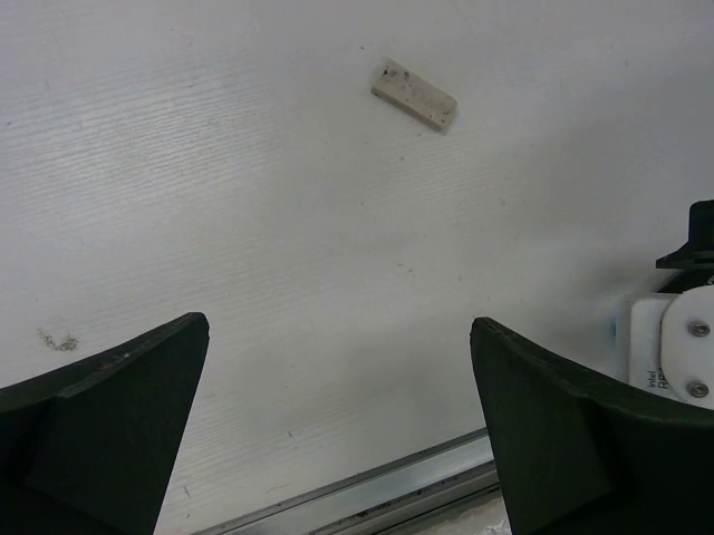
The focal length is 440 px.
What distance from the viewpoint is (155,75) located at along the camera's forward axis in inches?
10.08

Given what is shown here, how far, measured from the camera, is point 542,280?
0.306 meters

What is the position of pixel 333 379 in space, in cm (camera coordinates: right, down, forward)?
(-1.3, 6.8, 28.4)

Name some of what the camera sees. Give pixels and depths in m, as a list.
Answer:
- white eraser (414, 94): 0.274 m

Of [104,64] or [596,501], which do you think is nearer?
[596,501]

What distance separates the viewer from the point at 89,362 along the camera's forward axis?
98mm

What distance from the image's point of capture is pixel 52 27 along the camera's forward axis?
0.246 m

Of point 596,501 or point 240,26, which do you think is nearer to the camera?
point 596,501

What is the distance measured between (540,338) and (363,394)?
0.433ft

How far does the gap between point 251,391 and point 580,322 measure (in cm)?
23.5

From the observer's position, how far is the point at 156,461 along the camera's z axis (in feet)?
0.371

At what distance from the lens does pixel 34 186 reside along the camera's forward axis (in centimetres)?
24.8

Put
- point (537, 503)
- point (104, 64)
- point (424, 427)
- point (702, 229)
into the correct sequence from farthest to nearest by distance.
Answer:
point (424, 427) → point (104, 64) → point (702, 229) → point (537, 503)

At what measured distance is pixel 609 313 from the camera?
12.44 inches

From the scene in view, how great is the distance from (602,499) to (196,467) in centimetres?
25.8

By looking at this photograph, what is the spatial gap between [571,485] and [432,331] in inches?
8.40

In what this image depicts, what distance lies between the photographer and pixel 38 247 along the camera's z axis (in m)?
0.250

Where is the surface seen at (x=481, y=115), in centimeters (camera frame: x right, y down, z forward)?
(8.7, -10.7, 29.2)
